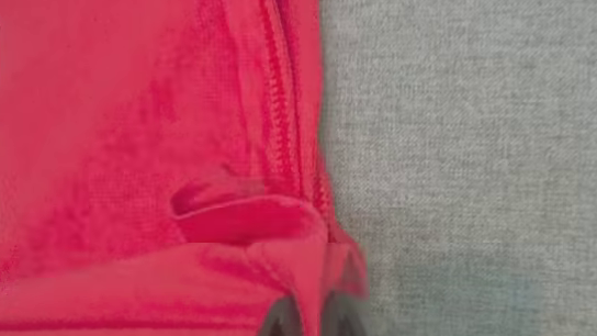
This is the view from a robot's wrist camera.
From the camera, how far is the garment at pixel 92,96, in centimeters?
Roughly 18.1 cm from the viewpoint.
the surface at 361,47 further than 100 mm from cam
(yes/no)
yes
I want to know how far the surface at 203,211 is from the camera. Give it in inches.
Roughly 6.0 in from the viewpoint.
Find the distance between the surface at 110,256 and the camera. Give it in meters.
It's roughly 0.171 m from the lens.
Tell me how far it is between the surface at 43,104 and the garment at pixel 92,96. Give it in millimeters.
Best guess: 20 mm.
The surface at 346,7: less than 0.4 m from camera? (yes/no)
yes
